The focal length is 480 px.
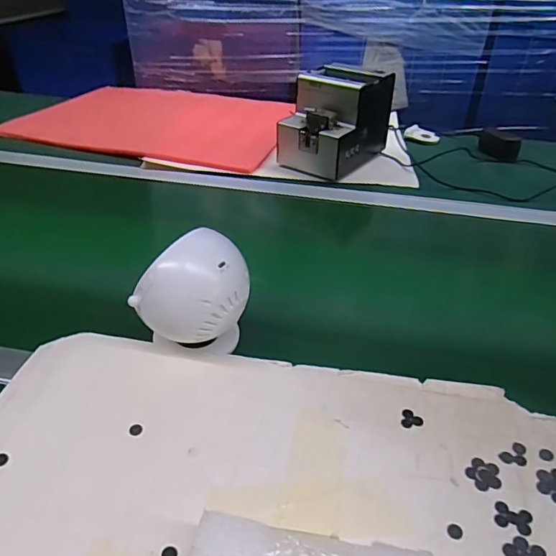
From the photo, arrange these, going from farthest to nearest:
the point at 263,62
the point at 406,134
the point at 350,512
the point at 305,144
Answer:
1. the point at 263,62
2. the point at 406,134
3. the point at 305,144
4. the point at 350,512

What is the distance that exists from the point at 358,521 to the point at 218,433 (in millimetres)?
129

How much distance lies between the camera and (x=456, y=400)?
432mm

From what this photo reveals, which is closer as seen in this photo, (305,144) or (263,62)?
(305,144)

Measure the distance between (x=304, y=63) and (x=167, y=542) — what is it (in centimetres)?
105.1

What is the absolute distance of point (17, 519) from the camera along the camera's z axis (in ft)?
1.119

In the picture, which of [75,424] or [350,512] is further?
[75,424]

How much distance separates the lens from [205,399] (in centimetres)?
43.0

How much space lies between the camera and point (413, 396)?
17.21 inches

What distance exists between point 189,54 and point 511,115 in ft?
2.501

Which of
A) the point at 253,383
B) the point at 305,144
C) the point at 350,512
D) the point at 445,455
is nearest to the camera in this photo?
the point at 350,512

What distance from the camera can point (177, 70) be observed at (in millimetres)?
1165

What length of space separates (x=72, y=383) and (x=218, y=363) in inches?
5.19

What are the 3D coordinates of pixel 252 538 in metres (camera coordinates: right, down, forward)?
(-0.016, 0.161, 0.298)

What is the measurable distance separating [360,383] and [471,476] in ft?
0.385

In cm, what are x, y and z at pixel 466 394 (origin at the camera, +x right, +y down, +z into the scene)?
(17.0, 10.5, 43.4)

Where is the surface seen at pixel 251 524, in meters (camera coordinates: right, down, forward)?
(-0.017, 0.156, 0.305)

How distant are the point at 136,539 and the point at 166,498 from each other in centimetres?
3.4

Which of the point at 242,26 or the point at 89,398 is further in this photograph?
the point at 242,26

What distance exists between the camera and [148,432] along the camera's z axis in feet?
1.314

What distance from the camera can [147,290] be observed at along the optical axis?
416 millimetres

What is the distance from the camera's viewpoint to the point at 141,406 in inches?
16.57

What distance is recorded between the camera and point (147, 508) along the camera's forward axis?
1.142 ft
